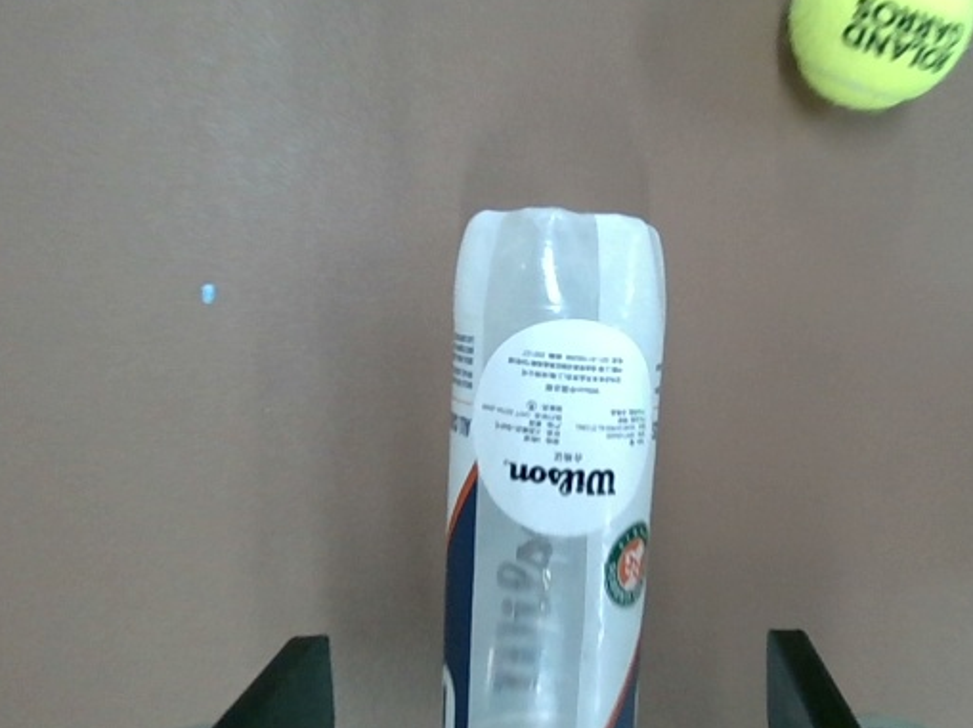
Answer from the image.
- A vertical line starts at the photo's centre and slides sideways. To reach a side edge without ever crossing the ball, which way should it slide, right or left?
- left
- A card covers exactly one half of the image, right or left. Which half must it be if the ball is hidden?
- right
